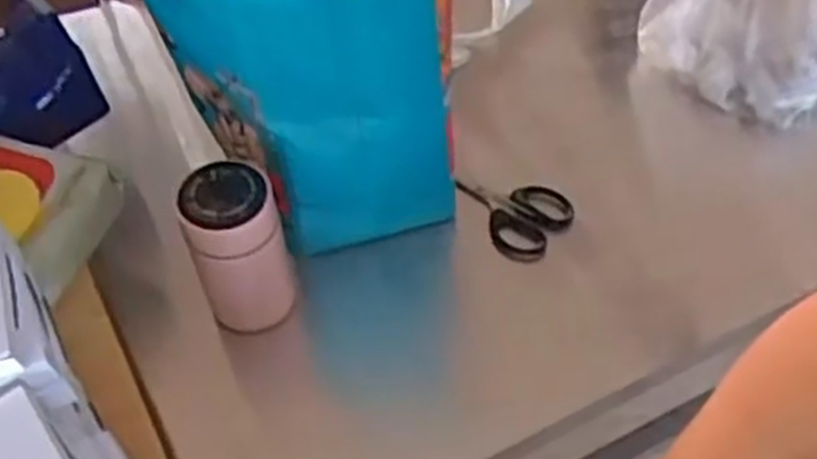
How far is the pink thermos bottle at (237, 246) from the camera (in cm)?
69.2
